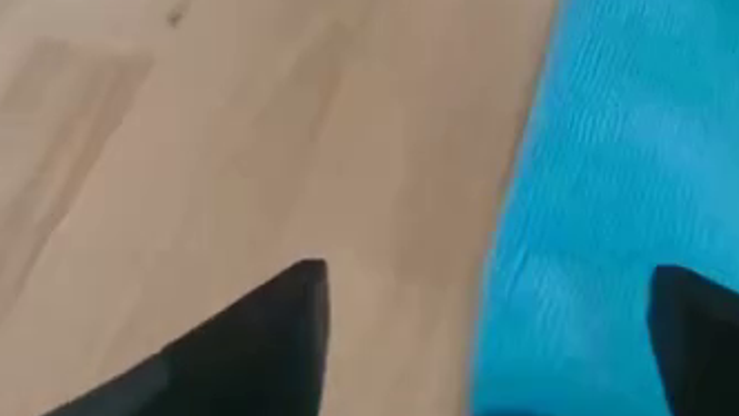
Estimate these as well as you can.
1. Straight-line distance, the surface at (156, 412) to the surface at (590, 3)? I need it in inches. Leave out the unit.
6.3
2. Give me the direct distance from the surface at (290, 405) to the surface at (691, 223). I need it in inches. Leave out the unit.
3.9
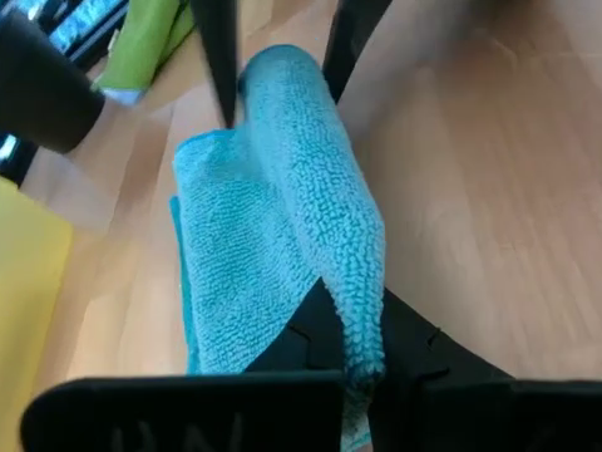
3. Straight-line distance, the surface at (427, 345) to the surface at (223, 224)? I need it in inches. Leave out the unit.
4.2
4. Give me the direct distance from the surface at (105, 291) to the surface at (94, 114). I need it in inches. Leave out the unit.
9.7
